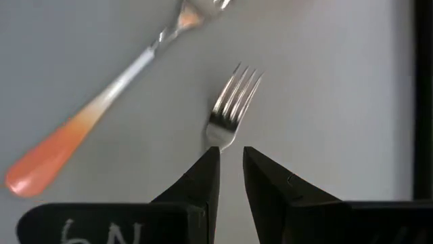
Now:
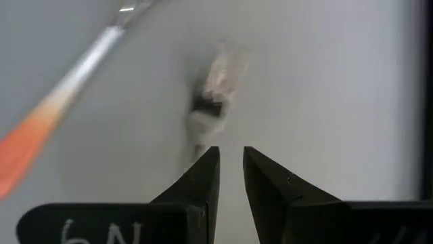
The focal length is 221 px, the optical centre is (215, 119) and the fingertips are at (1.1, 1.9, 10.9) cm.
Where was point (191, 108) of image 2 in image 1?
[206, 124]
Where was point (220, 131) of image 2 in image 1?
[231, 143]
